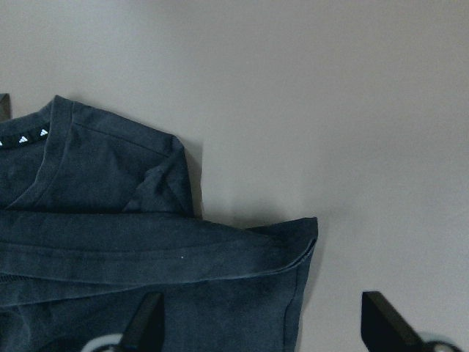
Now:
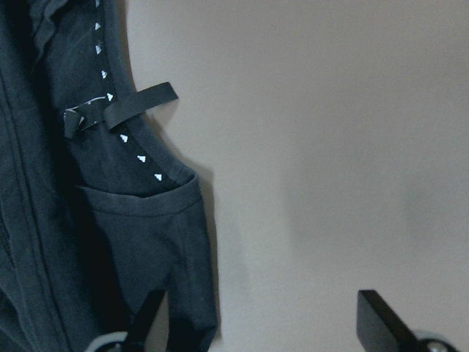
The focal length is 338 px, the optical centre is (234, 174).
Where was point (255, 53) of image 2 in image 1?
[240, 82]
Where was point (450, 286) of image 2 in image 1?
hidden
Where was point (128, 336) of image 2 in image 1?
on the gripper
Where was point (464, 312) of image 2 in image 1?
out of view
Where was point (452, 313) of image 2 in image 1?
out of view
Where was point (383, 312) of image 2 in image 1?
on the gripper
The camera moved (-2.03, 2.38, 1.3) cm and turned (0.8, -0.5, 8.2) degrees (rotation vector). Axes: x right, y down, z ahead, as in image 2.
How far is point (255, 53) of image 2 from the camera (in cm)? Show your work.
In image 1: (240, 82)
Lens distortion: small
Without the rotation = (240, 82) rotated by (-0.8, 0.5, -8.2) degrees = (230, 87)
Shift in y = 87 - 53 = 34 px
Pixels from centre = 87 - 174 = -87 px
Depth = (focal length · move down - pixels from centre · move ahead) / shift = (338 · 2.38 - (-87) · 1.3) / 34 = (804.44 - (-113.1)) / 34 = 917.54 / 34 = 27.0 cm
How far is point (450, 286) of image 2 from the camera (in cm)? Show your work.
In image 1: hidden, so can't triangulate
Depth ≈ 21.1 cm
